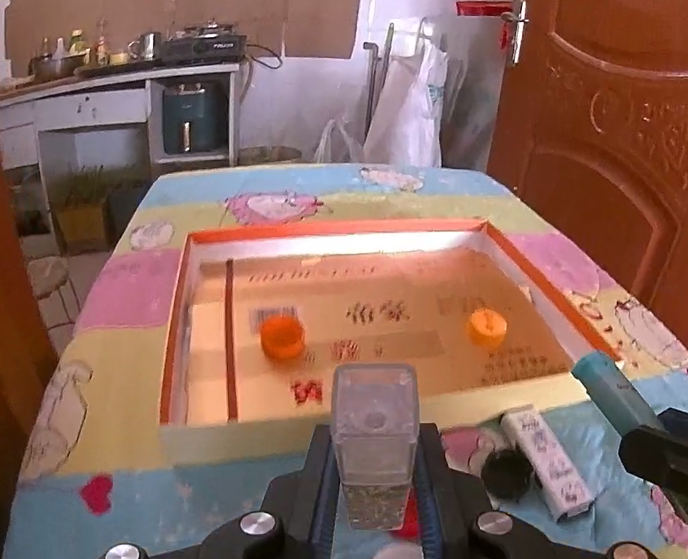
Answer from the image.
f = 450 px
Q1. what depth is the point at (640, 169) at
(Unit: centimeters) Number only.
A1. 63.7

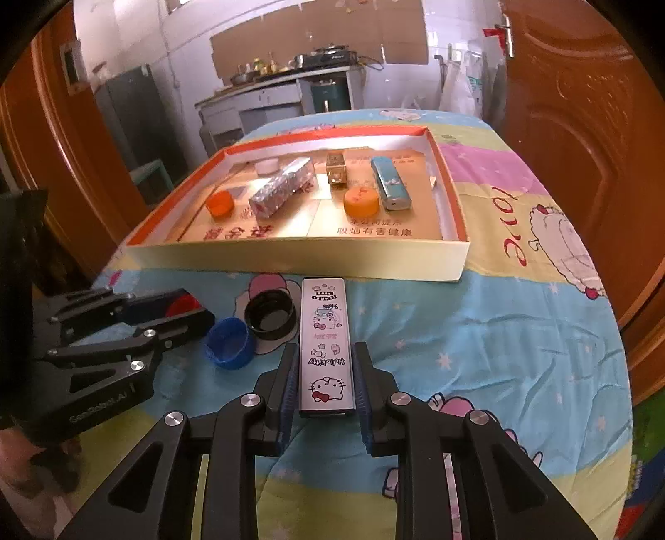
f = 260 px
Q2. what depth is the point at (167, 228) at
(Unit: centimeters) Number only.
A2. 25.1

